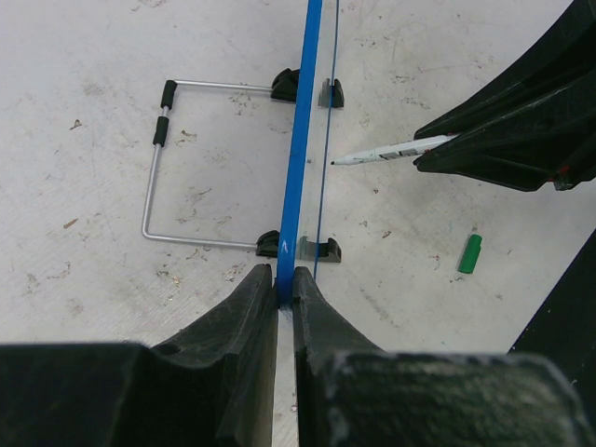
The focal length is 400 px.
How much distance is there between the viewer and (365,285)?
1.195 feet

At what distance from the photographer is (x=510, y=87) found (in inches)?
9.37

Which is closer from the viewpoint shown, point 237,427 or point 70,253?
point 237,427

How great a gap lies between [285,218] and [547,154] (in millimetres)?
194

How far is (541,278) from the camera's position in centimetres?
40.3

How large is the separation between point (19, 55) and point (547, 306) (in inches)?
21.86

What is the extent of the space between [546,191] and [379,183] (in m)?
0.195

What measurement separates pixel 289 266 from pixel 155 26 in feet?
1.226

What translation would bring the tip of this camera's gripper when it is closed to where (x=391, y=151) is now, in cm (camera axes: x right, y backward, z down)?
(6.9, -12.5, -6.8)

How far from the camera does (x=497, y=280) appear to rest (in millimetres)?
393

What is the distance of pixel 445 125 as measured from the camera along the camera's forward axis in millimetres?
264

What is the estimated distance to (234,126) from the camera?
0.387 meters

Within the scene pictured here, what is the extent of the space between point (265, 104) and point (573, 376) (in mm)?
393

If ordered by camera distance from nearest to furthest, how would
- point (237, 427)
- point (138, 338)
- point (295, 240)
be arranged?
point (237, 427), point (295, 240), point (138, 338)

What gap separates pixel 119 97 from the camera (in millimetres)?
373

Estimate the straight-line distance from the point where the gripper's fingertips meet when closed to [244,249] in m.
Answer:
0.207

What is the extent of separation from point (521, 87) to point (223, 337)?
236mm

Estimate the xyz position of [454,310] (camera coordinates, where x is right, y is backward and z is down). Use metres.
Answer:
(0.146, -0.374, 0.081)

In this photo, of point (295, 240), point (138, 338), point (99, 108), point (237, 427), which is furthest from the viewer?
point (99, 108)

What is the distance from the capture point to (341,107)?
418 mm

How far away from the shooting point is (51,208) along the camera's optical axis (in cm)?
33.1

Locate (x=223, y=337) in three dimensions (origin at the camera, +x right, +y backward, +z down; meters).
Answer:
(-0.015, -0.080, 0.023)

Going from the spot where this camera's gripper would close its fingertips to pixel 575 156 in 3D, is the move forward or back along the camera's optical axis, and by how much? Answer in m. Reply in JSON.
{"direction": "forward", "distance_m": 0.086}

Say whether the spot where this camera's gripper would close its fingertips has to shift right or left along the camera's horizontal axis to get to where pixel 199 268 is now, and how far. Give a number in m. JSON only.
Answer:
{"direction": "left", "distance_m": 0.077}

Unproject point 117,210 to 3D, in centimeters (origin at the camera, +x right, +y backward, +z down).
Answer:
(-15.3, -34.1, -1.1)

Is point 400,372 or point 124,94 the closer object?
point 400,372

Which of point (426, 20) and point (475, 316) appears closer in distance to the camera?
point (475, 316)
